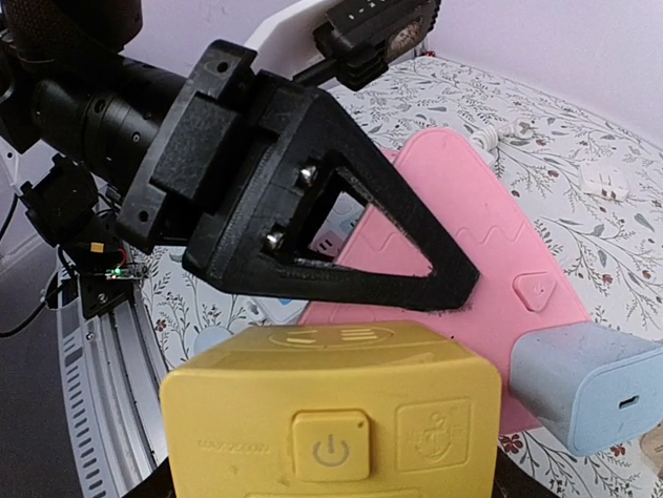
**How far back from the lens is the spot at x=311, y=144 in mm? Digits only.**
99

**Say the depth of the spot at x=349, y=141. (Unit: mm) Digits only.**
101

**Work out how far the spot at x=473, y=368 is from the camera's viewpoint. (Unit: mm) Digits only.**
55

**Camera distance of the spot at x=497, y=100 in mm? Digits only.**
528

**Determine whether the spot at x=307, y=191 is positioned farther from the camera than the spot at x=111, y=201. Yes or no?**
No.

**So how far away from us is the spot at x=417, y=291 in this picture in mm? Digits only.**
108

